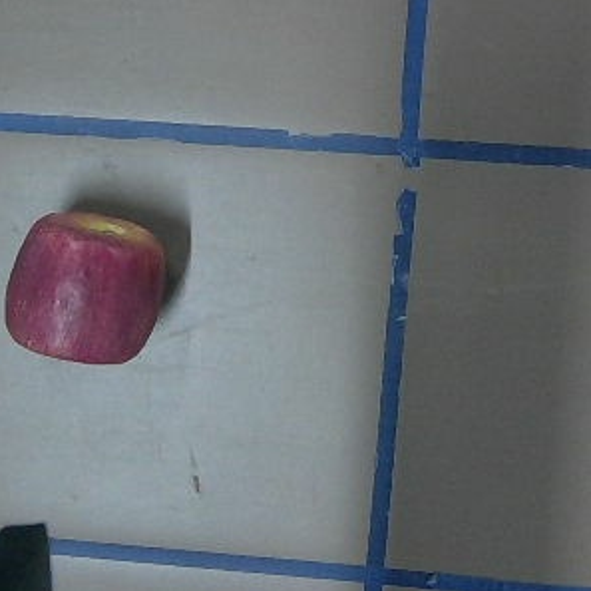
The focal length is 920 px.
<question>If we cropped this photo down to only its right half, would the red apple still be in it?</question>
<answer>no</answer>
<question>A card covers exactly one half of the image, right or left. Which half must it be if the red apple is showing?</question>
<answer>right</answer>
